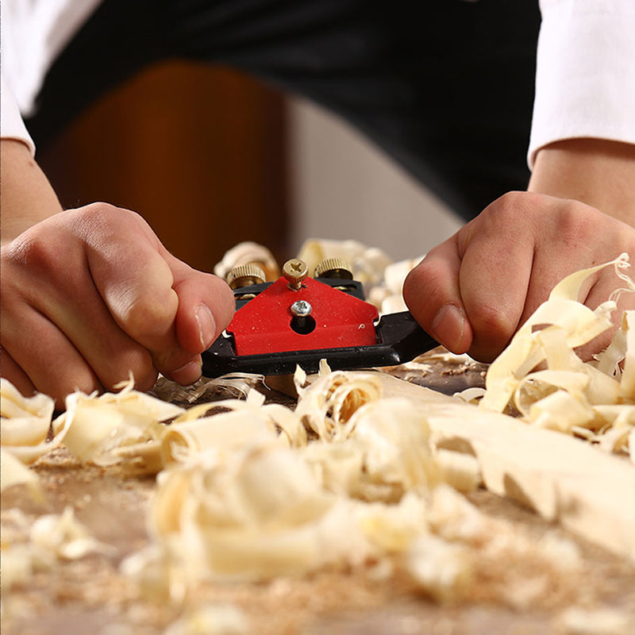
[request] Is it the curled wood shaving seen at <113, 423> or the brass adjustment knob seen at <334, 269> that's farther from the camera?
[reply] brass adjustment knob
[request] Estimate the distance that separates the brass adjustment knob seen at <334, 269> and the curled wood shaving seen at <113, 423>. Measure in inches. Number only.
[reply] 5.9
